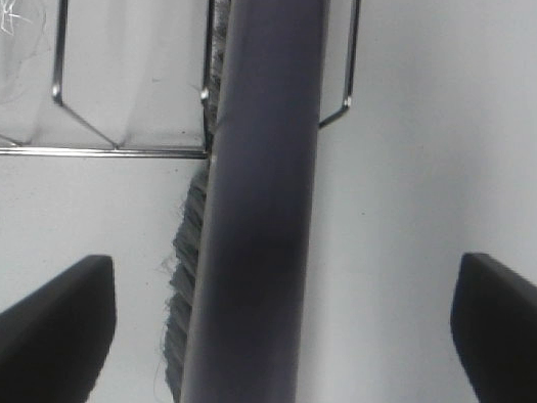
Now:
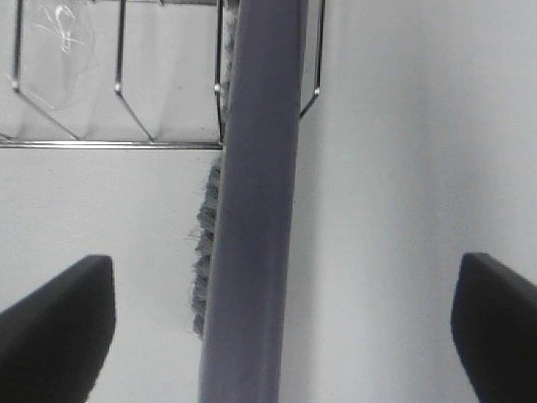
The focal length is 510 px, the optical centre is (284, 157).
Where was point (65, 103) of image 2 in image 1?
[6, 97]
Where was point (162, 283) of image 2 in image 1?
[127, 325]
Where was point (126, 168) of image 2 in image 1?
[83, 180]
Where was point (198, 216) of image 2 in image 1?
[174, 242]
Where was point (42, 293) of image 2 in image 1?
on the gripper
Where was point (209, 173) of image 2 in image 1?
[188, 188]
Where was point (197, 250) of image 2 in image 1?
[172, 284]
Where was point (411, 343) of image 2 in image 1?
[428, 395]
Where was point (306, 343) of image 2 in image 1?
[303, 396]
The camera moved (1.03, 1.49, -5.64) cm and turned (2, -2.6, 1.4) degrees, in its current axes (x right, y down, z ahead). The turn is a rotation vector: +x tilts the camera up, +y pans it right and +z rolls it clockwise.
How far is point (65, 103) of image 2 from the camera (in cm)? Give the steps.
In image 1: (6, 97)
Lens distortion: small
Without the rotation = (6, 97) rotated by (-2, 2.6, -1.4) degrees = (35, 123)
Shift in x = 35 - 65 = -30 px
Pixels from centre = 35 - 284 = -249 px
Depth = (focal length · move right - pixels from centre · move ahead) / shift = (510 · 1.03 - (-249) · (-5.64)) / (-30) = (525.3 - 1404.36) / (-30) = -879.06 / (-30) = 29.3 cm
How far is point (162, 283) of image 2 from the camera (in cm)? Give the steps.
In image 1: (127, 325)
Lens distortion: small
Without the rotation = (127, 325) rotated by (-2, 2.6, -1.4) degrees = (155, 346)
Shift in y = 346 - 283 = 63 px
Pixels from centre = 346 - 157 = 189 px
Depth = (focal length · move down - pixels from centre · move ahead) / shift = (510 · 1.49 - 189 · (-5.64)) / 63 = (759.9 - (-1065.96)) / 63 = 1825.86 / 63 = 29.0 cm
